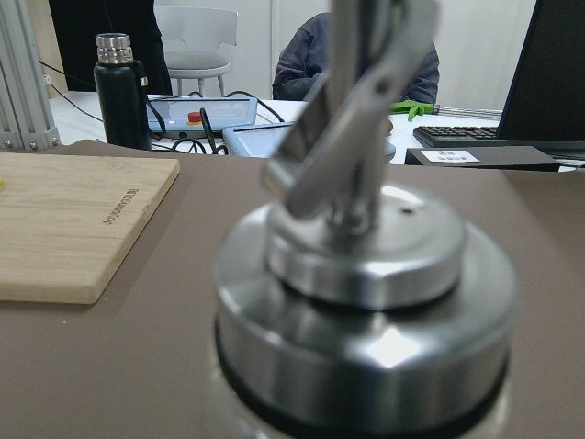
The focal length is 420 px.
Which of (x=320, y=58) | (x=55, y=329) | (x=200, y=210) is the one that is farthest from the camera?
(x=320, y=58)

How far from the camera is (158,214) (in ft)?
1.387

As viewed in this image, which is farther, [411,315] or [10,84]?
[10,84]

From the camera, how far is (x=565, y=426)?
0.233m

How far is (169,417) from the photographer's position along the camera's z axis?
0.231 m

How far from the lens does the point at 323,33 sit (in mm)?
1361

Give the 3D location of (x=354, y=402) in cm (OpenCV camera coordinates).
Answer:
(2.0, 5.8, 13.4)

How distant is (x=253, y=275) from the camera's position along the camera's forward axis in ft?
0.506

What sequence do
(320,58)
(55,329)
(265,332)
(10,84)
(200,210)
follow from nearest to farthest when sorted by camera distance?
(265,332), (55,329), (200,210), (10,84), (320,58)

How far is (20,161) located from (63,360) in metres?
0.319

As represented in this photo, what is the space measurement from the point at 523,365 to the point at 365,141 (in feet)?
0.729

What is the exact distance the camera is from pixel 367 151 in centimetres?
12.9

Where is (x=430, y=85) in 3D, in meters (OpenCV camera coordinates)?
(0.442, -0.429, 1.359)

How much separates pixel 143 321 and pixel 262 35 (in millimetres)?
2240

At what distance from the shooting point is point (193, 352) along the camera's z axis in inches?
10.69

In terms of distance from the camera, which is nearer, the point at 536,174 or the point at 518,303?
the point at 518,303

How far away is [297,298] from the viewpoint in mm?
145

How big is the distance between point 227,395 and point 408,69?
0.427 ft

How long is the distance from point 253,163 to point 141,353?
318 millimetres

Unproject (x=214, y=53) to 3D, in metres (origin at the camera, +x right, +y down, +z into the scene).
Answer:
(-0.369, -0.785, 2.008)

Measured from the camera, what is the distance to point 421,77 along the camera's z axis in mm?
1344

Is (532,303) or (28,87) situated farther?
(28,87)
